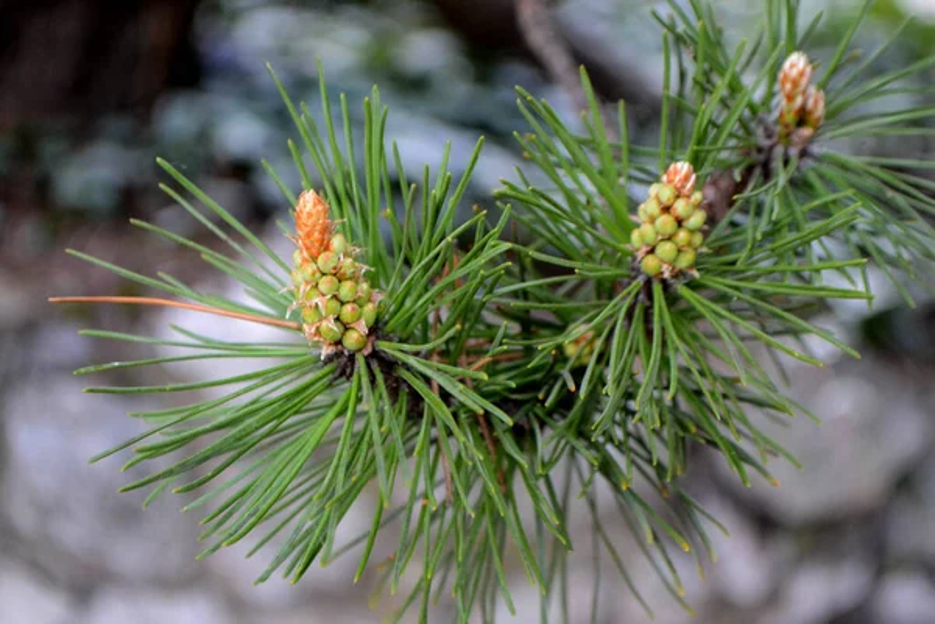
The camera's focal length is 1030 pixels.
A gripper closing on the young pine cone located at (331, 283) needs an opening of about 2 cm.
The young pine cone located at (331, 283) sits 24 cm from the camera.
The distance from the camera to the pine cone bud located at (670, 225) is 26 cm.
The estimated depth of the orange pine cone tip located at (312, 225) from the camera is 24 cm.
The span of the young pine cone located at (331, 283) along its longest direction is 4 cm.
Judging from the image, the pine cone bud located at (670, 225) is about 3 cm long.
